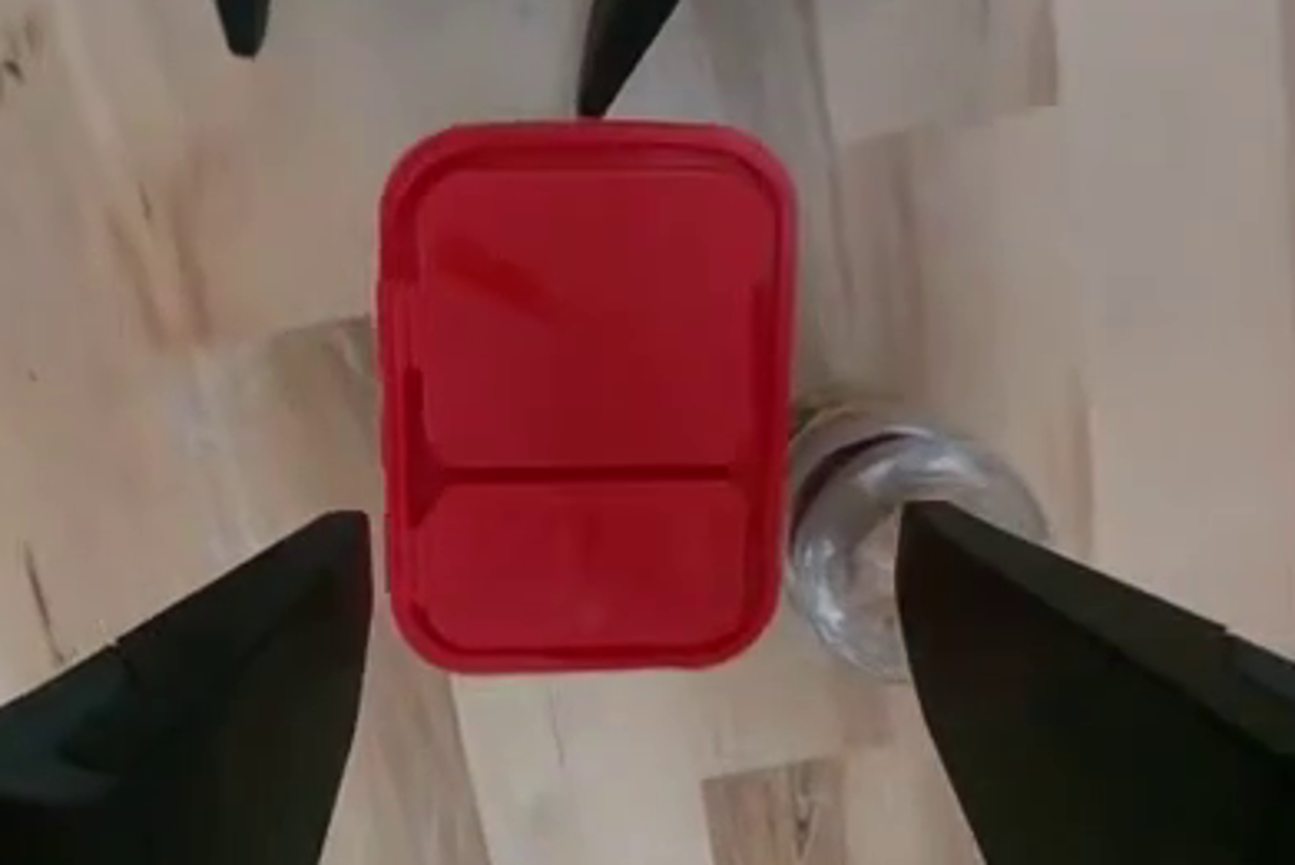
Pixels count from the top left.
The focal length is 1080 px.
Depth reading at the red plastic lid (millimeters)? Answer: Roughly 124 mm
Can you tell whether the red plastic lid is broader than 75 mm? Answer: No
